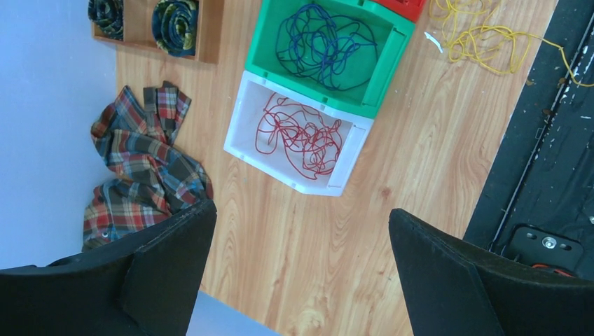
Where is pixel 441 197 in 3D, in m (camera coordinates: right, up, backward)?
(0.190, -0.035, -0.411)

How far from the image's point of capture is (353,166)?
1.398ft

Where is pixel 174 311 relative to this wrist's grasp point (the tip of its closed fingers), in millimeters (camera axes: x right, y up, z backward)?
(-44, -30, 45)

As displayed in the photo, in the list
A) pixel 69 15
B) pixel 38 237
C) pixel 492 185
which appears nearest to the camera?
pixel 492 185

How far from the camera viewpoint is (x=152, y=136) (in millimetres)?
601

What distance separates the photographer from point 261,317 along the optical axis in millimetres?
601

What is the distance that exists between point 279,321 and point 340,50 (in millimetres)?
498

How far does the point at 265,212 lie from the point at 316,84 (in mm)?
244

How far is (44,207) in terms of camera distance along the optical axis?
0.58 metres

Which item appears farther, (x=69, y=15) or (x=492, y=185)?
(x=69, y=15)

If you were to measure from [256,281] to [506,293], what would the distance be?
57.2cm

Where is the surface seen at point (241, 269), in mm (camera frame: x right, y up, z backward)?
(-121, -195, -596)

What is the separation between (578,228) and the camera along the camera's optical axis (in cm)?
35.0

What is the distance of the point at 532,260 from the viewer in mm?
375

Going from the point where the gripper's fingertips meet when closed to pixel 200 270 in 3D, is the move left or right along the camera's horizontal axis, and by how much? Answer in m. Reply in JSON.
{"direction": "left", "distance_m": 0.043}

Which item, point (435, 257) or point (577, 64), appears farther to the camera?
point (577, 64)

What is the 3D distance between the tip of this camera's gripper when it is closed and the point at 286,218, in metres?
0.38

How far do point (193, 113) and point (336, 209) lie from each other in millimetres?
317

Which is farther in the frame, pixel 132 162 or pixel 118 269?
pixel 132 162

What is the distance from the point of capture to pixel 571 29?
32.1 centimetres

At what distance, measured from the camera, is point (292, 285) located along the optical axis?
0.55m

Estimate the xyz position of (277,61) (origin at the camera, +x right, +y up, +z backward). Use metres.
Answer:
(-0.036, 0.162, -0.444)

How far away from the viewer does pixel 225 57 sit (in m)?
0.51

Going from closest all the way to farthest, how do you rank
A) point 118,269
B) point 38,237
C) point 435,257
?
point 118,269
point 435,257
point 38,237

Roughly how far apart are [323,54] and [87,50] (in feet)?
1.52

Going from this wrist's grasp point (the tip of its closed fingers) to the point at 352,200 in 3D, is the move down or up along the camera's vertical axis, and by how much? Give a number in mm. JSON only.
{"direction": "down", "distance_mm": 27}

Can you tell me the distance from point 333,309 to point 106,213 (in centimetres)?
51.2
